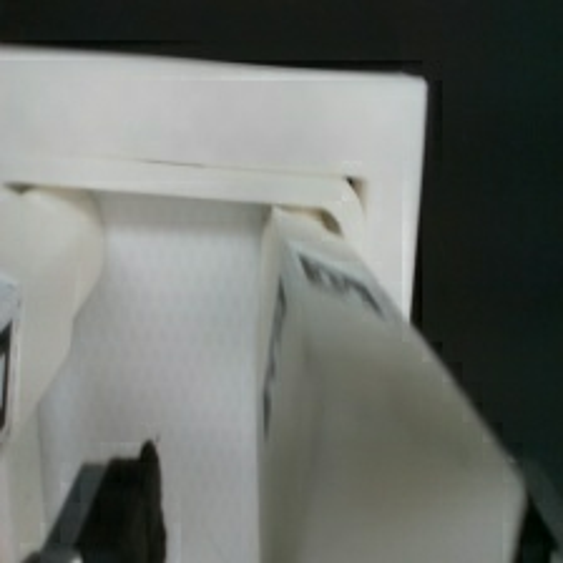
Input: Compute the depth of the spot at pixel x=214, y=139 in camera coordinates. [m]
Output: Close to 0.148 metres.
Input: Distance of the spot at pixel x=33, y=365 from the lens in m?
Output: 0.130 metres.
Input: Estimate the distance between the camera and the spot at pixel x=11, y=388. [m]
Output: Close to 0.119 metres.
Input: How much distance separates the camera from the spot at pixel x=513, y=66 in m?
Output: That's 0.173 metres.
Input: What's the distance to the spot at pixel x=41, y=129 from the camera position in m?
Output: Roughly 0.145 metres from the viewpoint.
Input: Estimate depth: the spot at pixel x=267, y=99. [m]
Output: Somewhere near 0.146 metres.
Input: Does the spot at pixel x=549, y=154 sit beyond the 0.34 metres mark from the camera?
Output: No
